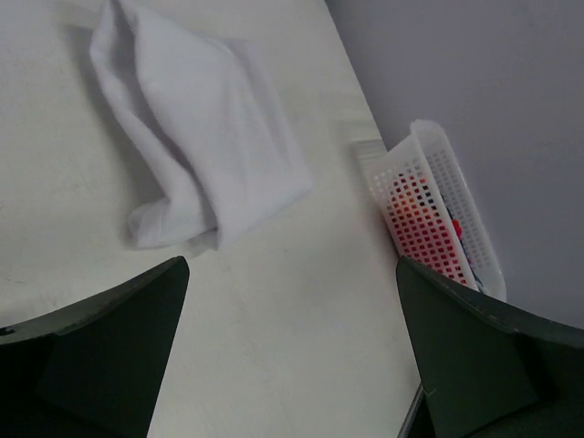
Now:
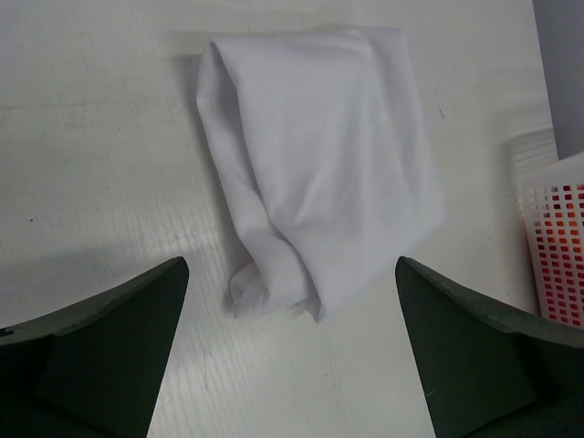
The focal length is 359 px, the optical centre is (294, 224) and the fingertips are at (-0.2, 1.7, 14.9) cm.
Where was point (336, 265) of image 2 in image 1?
[227, 194]
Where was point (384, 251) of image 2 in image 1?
[268, 195]
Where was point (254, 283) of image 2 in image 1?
[153, 207]
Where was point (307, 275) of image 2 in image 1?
[203, 198]
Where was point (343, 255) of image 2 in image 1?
[232, 187]
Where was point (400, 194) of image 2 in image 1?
[272, 154]
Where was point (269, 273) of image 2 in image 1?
[169, 185]
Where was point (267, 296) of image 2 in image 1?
[168, 203]
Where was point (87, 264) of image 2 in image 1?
out of view
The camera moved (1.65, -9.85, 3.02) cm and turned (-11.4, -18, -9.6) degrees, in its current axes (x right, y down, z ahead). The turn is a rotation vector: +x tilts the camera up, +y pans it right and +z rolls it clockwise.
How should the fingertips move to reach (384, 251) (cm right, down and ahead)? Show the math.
In image 1: (268, 195)
Lens distortion: small
Corrected for the turn = (268, 195) rotated by (11.4, 18, 9.6) degrees = (396, 124)
Shift in y = 124 - 251 = -127 px
Pixels from centre = 124 - 224 = -100 px
Depth = (focal length · move down - pixels from centre · move ahead) / shift = (359 · (-9.85) - (-100) · 3.02) / (-127) = (-3536.15 - (-302)) / (-127) = -3234.15 / (-127) = 25.5 cm
Right of the camera = (x - centre x) · depth / focal length = (384 - 294) · 25.5 / 359 = 6.4 cm
Down from the camera = (y - centre y) · depth / focal length = (251 - 224) · 25.5 / 359 = 1.9 cm
From the fingertips = (right, down, depth) - fingertips = (6.4, 1.9, 25.5) - (-0.2, 1.7, 14.9) = (6.6, 0.2, 10.6) cm
Would closing now pinch that exact spot? no
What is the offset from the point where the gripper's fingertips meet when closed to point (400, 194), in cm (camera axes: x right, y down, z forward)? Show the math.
In image 1: (272, 154)
Lens distortion: small
Corrected for the turn = (272, 154) rotated by (11.4, 18, 9.6) degrees = (409, 78)
Shift in y = 78 - 194 = -116 px
Pixels from centre = 78 - 224 = -146 px
Depth = (focal length · move down - pixels from centre · move ahead) / shift = (359 · (-9.85) - (-146) · 3.02) / (-116) = (-3536.15 - (-440.92)) / (-116) = -3095.23 / (-116) = 26.7 cm
Right of the camera = (x - centre x) · depth / focal length = (400 - 294) · 26.7 / 359 = 7.9 cm
Down from the camera = (y - centre y) · depth / focal length = (194 - 224) · 26.7 / 359 = -2.2 cm
From the fingertips = (right, down, depth) - fingertips = (7.9, -2.2, 26.7) - (-0.2, 1.7, 14.9) = (8.1, -3.9, 11.8) cm
Would closing now pinch that exact spot? no
